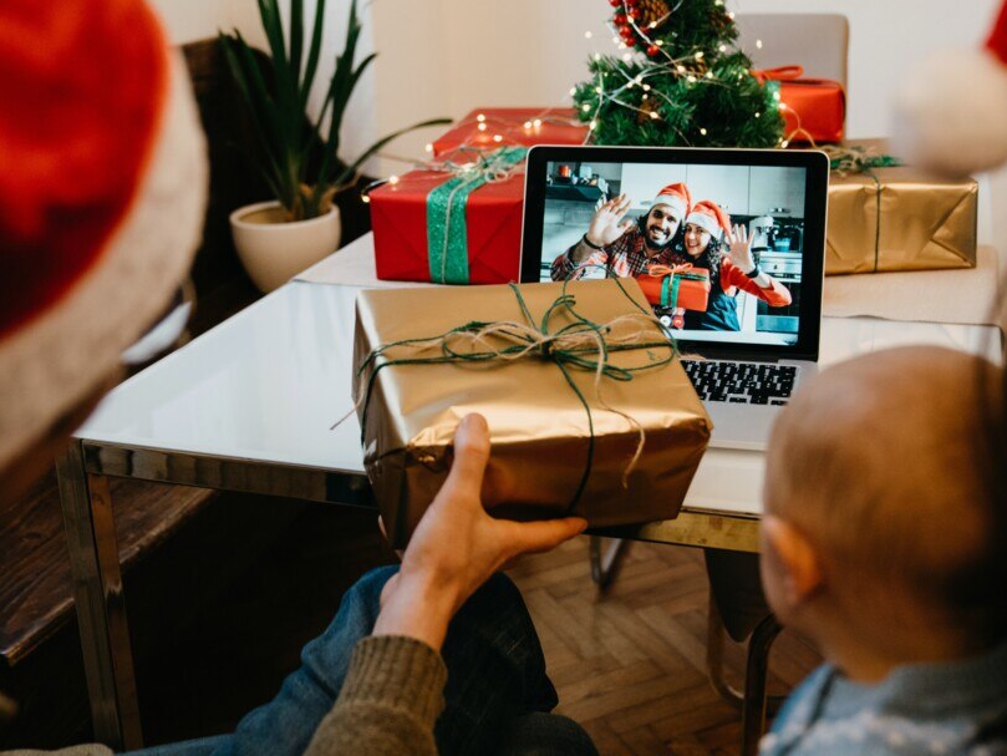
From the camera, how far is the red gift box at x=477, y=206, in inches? 63.5 inches
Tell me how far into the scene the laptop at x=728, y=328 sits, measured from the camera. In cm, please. 142.7 centimeters
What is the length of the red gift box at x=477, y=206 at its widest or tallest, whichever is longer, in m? 0.283 meters
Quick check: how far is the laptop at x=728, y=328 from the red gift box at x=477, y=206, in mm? 352 millimeters
